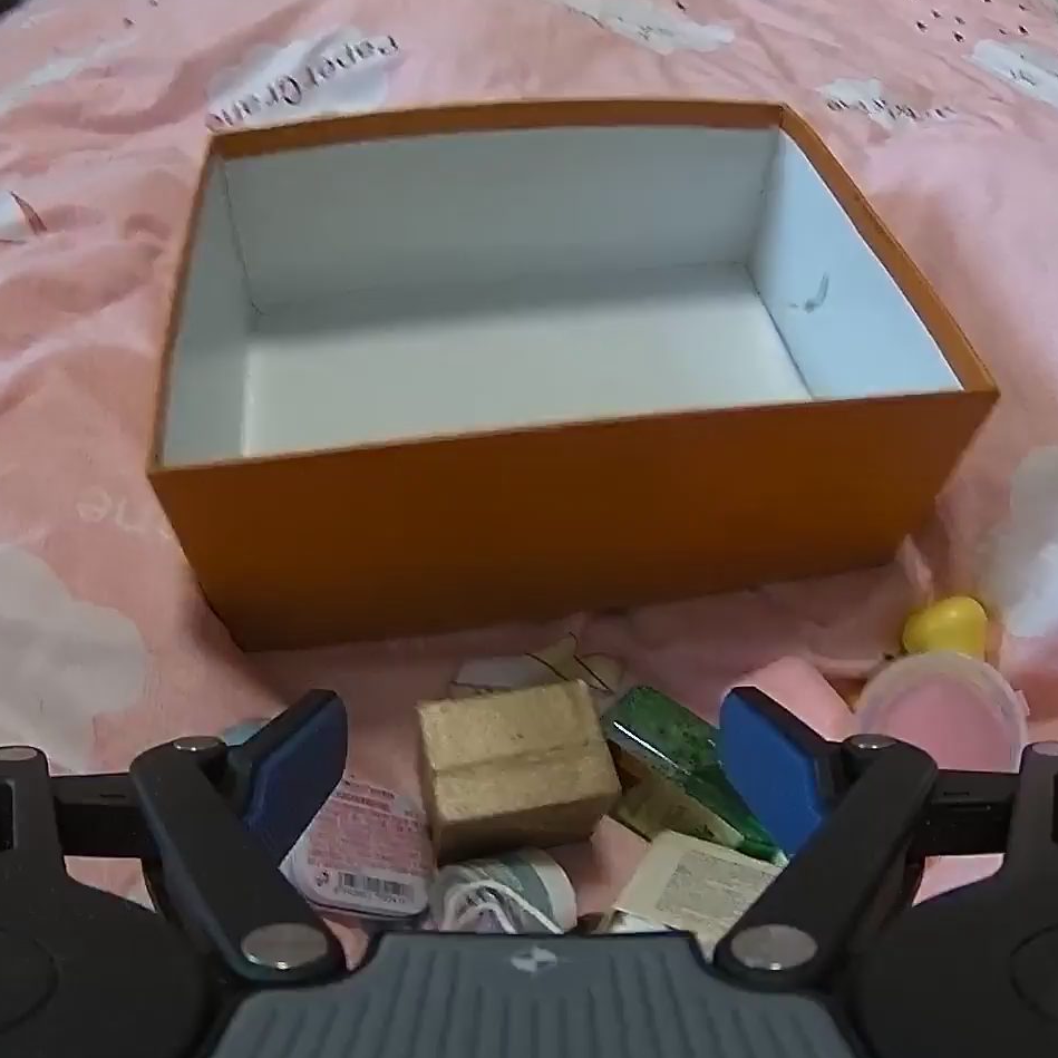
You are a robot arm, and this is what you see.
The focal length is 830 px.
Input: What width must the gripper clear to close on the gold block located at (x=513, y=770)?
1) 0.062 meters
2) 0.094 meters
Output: 1)
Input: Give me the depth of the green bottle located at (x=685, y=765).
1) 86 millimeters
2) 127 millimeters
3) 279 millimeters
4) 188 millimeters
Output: 3)
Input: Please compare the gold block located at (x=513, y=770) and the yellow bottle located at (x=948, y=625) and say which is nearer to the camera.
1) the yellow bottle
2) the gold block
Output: 2)
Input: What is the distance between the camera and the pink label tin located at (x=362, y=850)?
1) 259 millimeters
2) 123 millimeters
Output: 1)
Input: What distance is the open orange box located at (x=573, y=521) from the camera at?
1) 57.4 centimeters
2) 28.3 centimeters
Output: 2)
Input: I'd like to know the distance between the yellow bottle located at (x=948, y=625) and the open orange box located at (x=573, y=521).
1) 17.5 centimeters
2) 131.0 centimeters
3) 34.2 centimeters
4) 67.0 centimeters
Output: 1)
